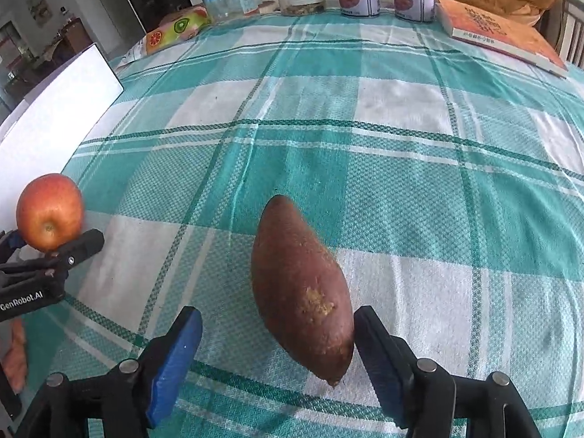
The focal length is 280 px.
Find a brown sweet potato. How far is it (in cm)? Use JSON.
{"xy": [299, 288], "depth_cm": 9.6}
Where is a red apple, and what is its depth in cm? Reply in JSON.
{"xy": [49, 209], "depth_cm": 15.7}
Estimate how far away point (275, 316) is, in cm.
9.8
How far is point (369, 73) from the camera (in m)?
0.211
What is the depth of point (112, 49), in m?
2.901
